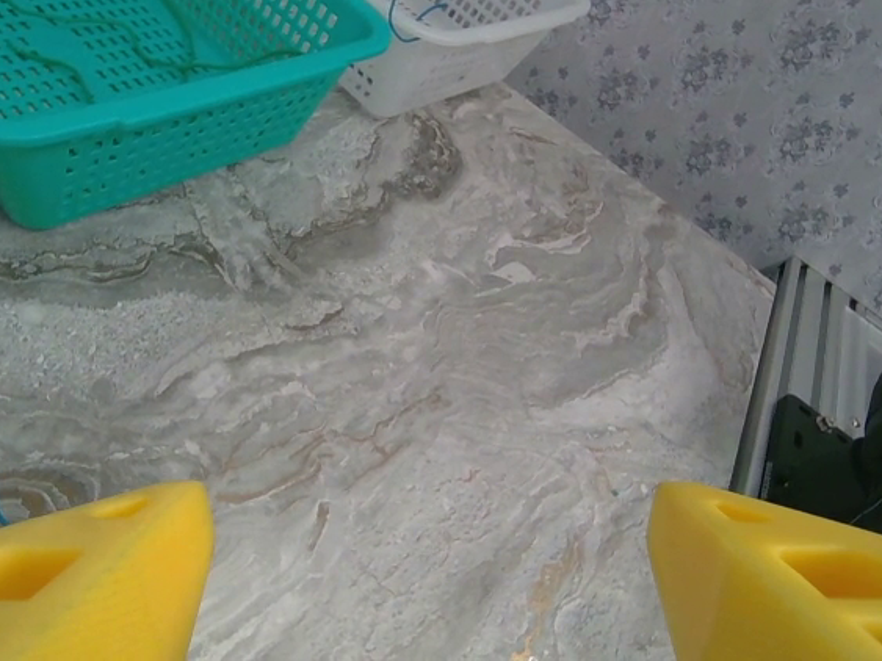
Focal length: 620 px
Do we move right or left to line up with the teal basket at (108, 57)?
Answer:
For the teal basket at (108, 57), it's left.
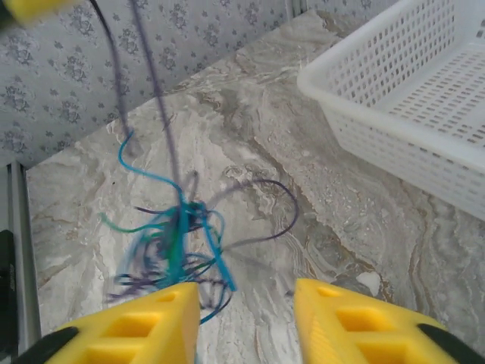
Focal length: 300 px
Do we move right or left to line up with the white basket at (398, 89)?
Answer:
For the white basket at (398, 89), it's right.
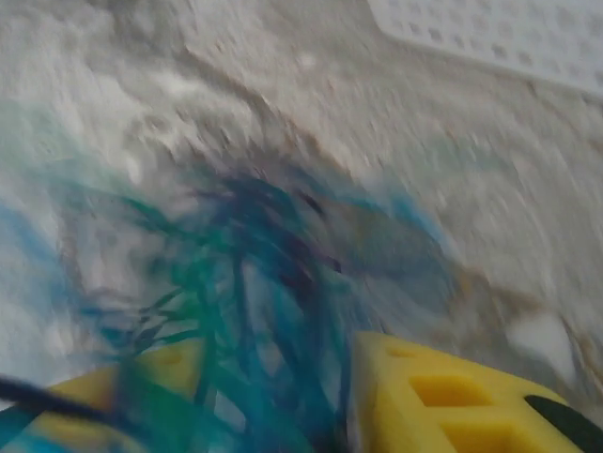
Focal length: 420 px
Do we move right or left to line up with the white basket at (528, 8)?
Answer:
For the white basket at (528, 8), it's right.
